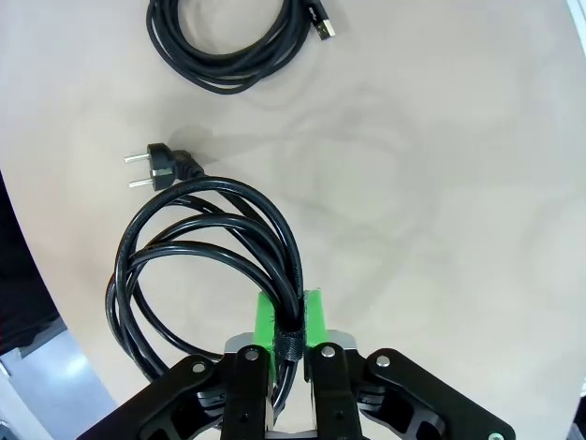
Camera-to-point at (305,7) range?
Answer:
roughly 203 millimetres
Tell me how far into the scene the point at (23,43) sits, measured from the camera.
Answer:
roughly 243 millimetres
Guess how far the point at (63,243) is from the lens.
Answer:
roughly 301 millimetres
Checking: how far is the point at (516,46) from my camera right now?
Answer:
roughly 197 millimetres
